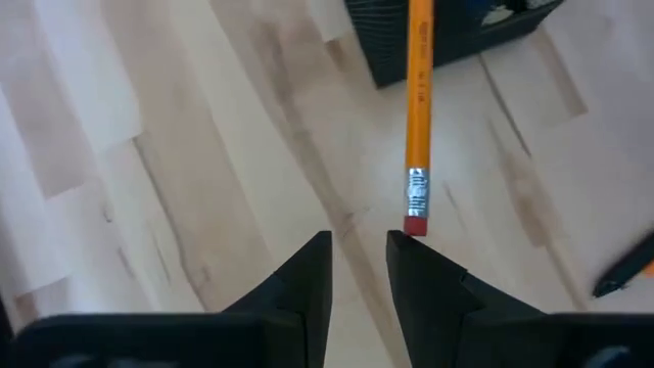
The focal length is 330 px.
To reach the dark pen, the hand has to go right.
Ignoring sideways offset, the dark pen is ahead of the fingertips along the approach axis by 3.0 in.
